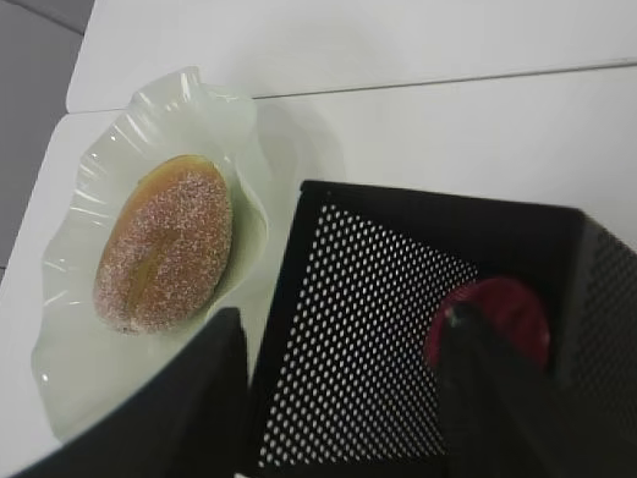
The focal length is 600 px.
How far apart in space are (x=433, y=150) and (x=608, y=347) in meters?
0.143

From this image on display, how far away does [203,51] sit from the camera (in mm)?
457

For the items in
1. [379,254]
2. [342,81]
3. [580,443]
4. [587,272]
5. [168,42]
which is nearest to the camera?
[580,443]

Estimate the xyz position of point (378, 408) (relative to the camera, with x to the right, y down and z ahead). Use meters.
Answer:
(0.019, 0.053, 0.193)

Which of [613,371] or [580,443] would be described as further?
[613,371]

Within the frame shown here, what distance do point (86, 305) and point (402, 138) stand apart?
0.248 metres

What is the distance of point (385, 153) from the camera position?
0.295 meters

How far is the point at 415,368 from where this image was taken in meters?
0.206

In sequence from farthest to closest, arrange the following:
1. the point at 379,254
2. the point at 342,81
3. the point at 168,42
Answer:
1. the point at 168,42
2. the point at 342,81
3. the point at 379,254

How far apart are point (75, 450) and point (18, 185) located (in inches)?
41.78

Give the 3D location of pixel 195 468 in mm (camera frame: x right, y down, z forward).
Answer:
(-16, 31, 84)

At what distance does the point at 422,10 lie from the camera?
0.298 metres

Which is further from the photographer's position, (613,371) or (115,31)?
(115,31)

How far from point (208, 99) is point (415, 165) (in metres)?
0.136

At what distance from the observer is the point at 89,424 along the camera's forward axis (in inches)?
13.28

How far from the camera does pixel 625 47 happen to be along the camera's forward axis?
8.51 inches

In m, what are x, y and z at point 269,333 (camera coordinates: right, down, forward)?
(-0.013, 0.025, 0.166)

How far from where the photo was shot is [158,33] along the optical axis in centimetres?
52.4

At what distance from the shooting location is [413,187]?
0.277 meters

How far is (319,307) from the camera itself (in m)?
0.177

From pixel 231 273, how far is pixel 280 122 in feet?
0.314

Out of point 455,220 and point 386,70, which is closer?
point 455,220

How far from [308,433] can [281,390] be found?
0.053ft
